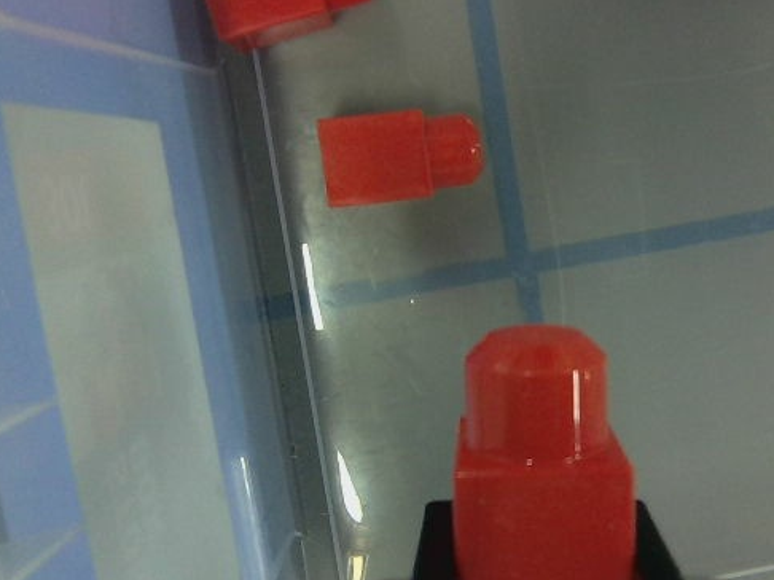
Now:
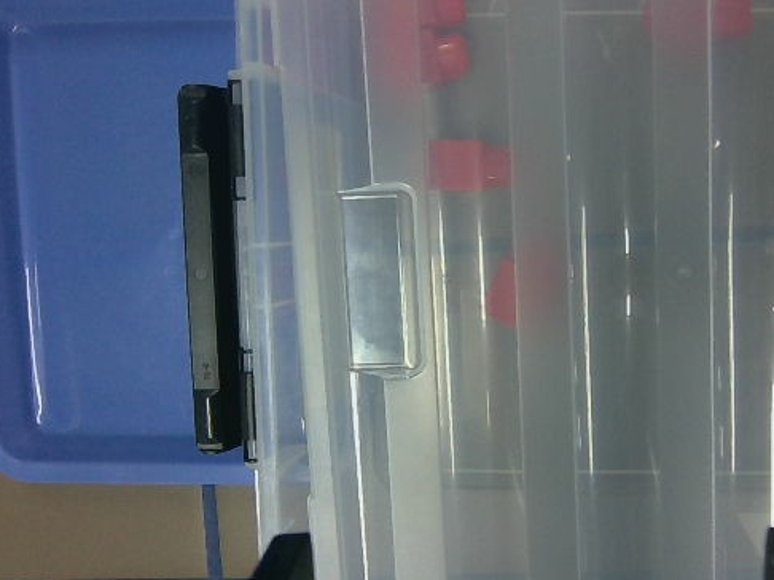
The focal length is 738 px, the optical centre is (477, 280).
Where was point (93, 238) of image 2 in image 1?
out of view
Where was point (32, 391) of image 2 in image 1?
out of view
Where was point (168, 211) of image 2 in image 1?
out of view
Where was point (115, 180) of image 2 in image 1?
out of view
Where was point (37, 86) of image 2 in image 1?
out of view
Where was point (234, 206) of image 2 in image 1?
out of view
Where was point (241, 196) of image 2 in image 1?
out of view
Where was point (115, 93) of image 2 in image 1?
out of view
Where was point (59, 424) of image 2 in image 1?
out of view
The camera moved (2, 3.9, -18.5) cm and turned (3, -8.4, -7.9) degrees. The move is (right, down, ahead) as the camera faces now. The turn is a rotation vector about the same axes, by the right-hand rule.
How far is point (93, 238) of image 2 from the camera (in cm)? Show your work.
Same point in image 1: out of view, so can't triangulate
Estimated depth: about 50.0 cm
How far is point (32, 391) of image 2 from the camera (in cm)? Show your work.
Same point in image 1: out of view, so can't triangulate
Estimated depth: about 51.1 cm
